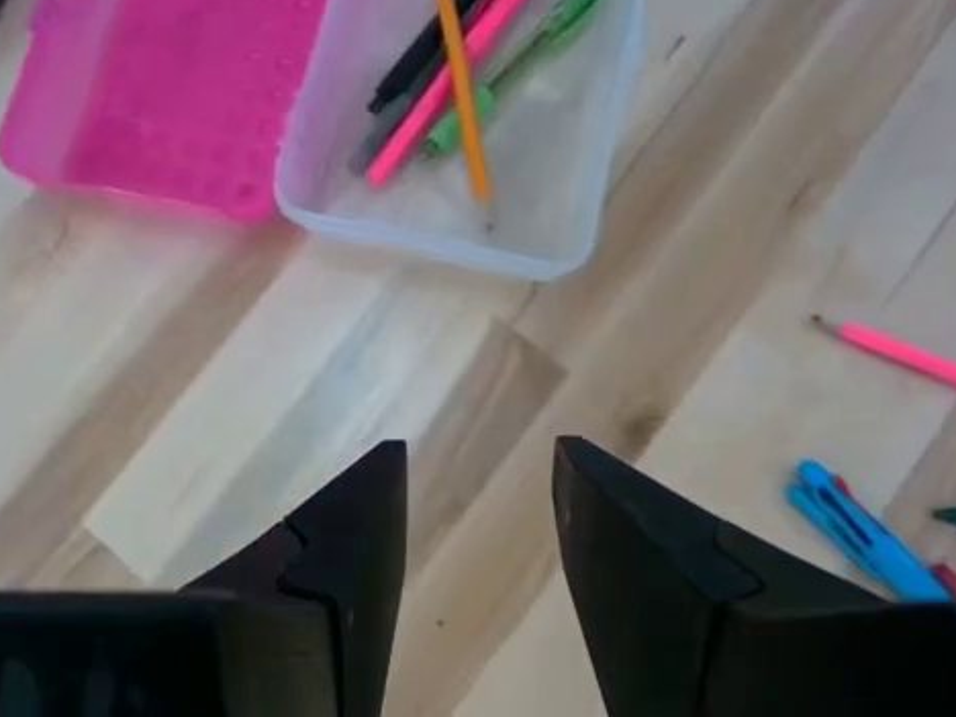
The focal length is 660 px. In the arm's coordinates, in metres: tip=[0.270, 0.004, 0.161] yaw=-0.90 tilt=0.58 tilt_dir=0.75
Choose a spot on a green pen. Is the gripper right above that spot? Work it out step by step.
Green pen: at (566, 23)
Spot straight below the gripper: (469, 497)
Offset right in the picture ≈ 0.048 m
Offset up in the picture ≈ 0.213 m
Picture right, in the arm's axes = (cos(yaw), sin(yaw)) = (cos(-0.90), sin(-0.90)) = (0.622, -0.783)
Picture up, in the arm's axes = (-sin(yaw), cos(yaw)) = (0.783, 0.622)
Move = offset right × picture right + offset up × picture up = 0.048 × (0.622, -0.783) + 0.213 × (0.783, 0.622) = (0.197, 0.095) m
New position = tip + move = (0.270, 0.004) + (0.197, 0.095) = (0.467, 0.099) m
Distance to move = √(0.197² + 0.095²) = 0.219 m
Lined up (within 0.02 m)? 0.219 ≥ 0.02, so no
